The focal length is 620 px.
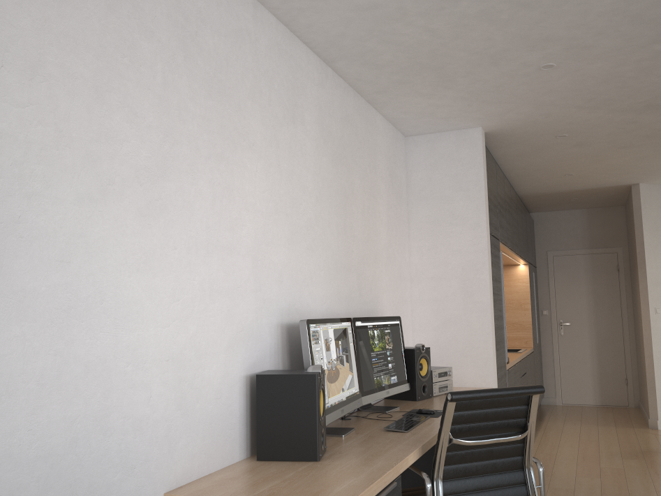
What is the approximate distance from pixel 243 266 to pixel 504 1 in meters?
1.68

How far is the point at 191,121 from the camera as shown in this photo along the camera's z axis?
2.23 meters

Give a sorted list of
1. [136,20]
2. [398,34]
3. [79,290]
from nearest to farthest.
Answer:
1. [79,290]
2. [136,20]
3. [398,34]

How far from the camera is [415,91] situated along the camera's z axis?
3.93m

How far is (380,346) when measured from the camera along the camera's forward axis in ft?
11.8

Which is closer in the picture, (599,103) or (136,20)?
(136,20)

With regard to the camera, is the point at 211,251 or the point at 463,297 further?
the point at 463,297

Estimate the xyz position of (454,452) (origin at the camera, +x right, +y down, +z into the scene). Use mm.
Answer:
(504, 828, 2517)

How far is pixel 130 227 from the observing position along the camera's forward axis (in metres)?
1.90

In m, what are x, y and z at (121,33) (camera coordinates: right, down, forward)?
(-0.65, -0.66, 1.91)

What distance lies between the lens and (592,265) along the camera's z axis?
28.0ft

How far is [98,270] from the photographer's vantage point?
1.77 m

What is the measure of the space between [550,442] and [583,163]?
2.76 metres

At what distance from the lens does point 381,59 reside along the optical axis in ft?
11.2

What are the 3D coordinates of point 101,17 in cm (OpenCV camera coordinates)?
(-68, -69, 184)

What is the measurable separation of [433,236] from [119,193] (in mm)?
3252

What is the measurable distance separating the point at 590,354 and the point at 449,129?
5114 mm

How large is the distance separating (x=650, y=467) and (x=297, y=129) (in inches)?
165

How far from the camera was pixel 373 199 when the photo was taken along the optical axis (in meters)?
4.09

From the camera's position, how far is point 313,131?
10.6 feet

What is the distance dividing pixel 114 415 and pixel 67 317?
0.34 m

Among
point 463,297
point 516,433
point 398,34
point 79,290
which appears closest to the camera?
point 79,290

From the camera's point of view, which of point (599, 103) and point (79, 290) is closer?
point (79, 290)
